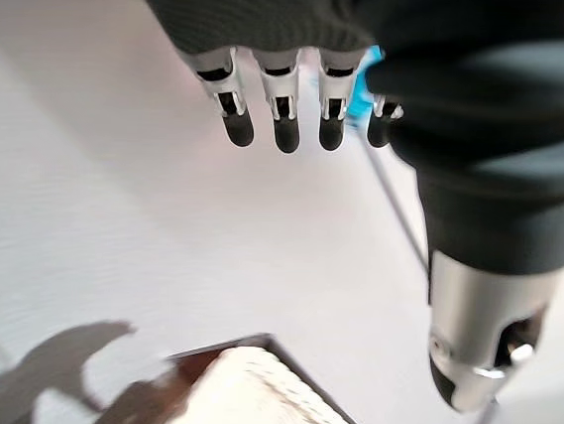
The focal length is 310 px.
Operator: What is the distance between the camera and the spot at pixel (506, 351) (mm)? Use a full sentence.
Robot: The spot at pixel (506, 351) lies at roughly 80 mm from the camera.
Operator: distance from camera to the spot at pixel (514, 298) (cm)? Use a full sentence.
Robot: From the lens, the spot at pixel (514, 298) is about 6.5 cm away.
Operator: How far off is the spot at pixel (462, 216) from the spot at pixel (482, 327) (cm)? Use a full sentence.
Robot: The real-world distance between the spot at pixel (482, 327) and the spot at pixel (462, 216) is approximately 3.1 cm.
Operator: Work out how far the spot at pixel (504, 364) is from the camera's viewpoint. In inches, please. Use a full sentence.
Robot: Along the camera's viewing axis, the spot at pixel (504, 364) is 3.3 in out.
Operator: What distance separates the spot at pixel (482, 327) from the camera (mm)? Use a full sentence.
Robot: The z-distance from the camera to the spot at pixel (482, 327) is 72 mm.
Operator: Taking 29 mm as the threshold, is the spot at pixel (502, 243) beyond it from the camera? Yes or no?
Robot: yes
